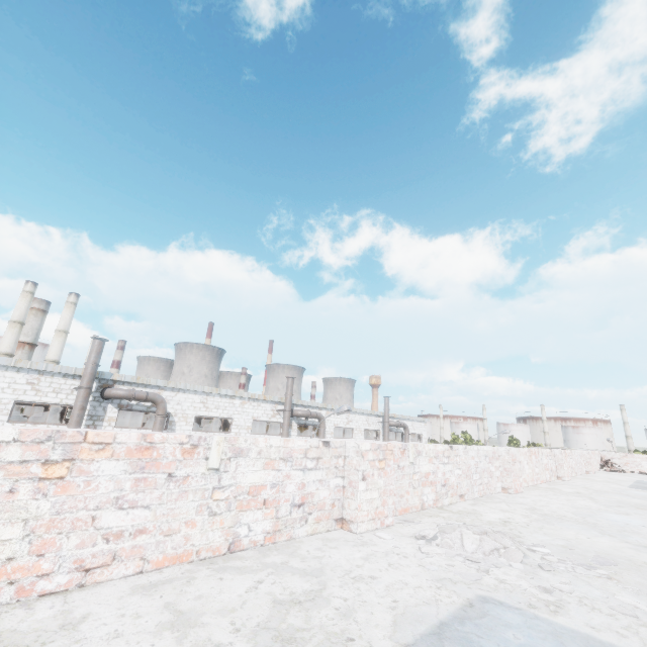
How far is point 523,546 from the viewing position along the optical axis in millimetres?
2895

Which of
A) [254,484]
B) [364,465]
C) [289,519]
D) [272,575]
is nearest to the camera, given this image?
[272,575]

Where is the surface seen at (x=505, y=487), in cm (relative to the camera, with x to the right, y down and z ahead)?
(342, 307, 605)

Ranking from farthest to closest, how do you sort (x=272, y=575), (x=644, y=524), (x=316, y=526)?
1. (x=644, y=524)
2. (x=316, y=526)
3. (x=272, y=575)

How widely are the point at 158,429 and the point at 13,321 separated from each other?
6507cm

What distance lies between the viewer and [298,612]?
1.67 metres

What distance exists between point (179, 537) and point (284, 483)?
35.0 inches

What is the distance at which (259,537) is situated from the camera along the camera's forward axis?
99.3 inches

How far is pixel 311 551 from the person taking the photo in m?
2.51

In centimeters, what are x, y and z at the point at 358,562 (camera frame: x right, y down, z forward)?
(25, 174, 235)

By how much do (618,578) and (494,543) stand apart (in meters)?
0.81

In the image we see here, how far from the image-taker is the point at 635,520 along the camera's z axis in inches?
176

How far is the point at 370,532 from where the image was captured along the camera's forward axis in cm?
309

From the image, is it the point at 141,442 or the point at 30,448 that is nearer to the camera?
the point at 30,448

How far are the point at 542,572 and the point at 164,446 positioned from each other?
2.89 meters

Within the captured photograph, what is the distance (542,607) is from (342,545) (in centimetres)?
139

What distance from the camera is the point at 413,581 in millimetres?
2107

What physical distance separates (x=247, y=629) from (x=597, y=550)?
3.37m

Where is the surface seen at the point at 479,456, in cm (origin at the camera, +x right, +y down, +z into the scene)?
(273, 233, 566)

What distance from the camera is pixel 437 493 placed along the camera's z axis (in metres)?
4.46

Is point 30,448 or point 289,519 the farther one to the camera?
point 289,519

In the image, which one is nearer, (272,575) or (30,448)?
(30,448)

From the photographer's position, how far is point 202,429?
131ft
